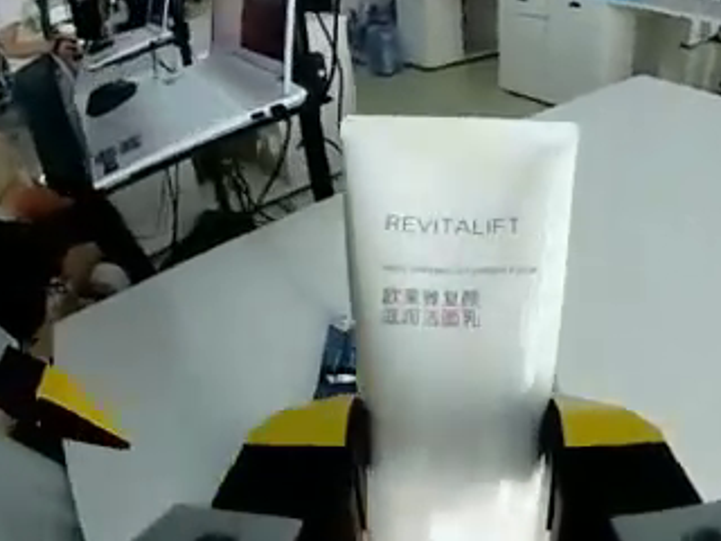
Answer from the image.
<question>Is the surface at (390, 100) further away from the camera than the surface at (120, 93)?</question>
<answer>Yes.</answer>
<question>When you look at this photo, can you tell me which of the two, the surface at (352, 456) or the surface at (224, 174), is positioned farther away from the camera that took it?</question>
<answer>The surface at (224, 174).</answer>
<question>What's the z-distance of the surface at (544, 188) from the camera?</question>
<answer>0.09 meters.</answer>
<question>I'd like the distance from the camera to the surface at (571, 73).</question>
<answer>2.31 meters.</answer>
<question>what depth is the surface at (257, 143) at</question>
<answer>2.12 meters.</answer>
